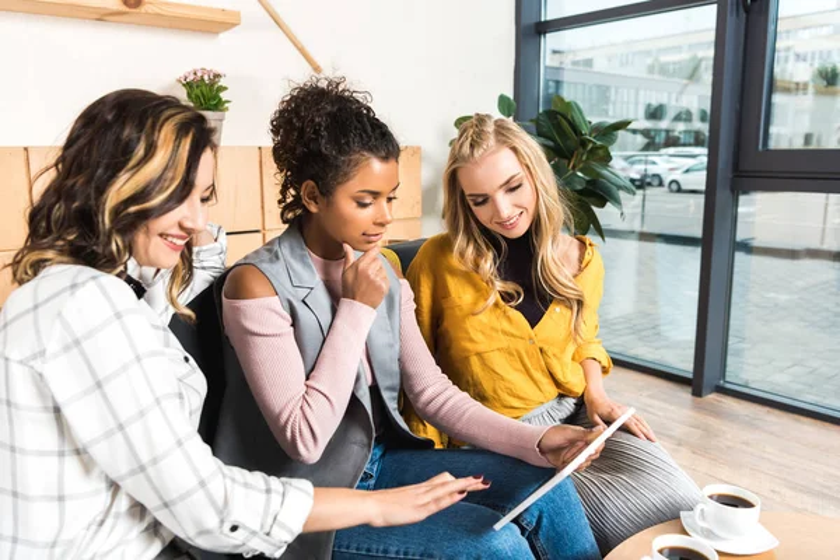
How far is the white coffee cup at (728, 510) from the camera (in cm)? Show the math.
Endpoints: (695, 510), (760, 510)
True size ~ 9.5 cm
Size in the image = 760 - 695 = 65 px
Focal length ~ 710 px
Depth = focal length * true size / size in the image = 710 * 9.5 / 65 = 103.8 cm
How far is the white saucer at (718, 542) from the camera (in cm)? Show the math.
Endpoints: (682, 525), (778, 543)
True size ~ 14.1 cm
Size in the image = sqrt((778 - 682)**2 + (543 - 525)**2) = 98 px
Depth = focal length * true size / size in the image = 710 * 14.1 / 98 = 102.2 cm
